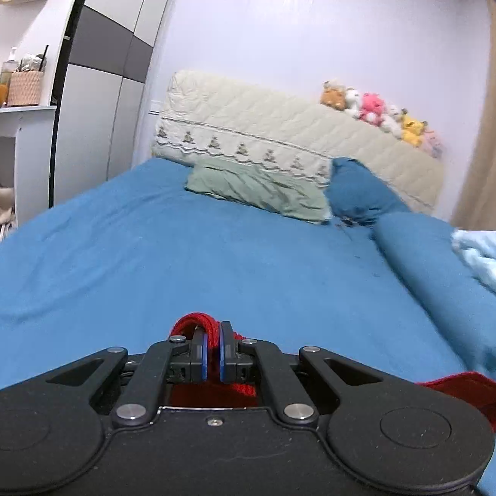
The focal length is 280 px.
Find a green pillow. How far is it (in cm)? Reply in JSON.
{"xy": [256, 188], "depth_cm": 111.4}
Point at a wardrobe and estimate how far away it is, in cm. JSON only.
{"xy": [96, 114], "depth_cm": 99.7}
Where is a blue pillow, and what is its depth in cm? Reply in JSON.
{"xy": [359, 190], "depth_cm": 124.6}
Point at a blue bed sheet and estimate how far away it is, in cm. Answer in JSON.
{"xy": [150, 260], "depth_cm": 60.0}
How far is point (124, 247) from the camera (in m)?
0.616
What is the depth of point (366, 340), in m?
0.516
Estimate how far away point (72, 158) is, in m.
0.946
